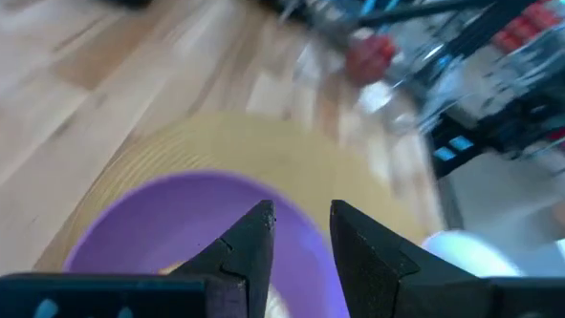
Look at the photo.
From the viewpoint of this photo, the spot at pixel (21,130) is 22 centimeters away.
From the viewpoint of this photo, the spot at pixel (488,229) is 240 centimeters away.
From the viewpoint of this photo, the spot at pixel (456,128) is 70 centimeters away.
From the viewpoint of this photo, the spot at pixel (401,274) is 6 centimeters away.
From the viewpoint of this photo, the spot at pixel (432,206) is 45 centimeters away.
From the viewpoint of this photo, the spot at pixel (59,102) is 25 centimeters away.
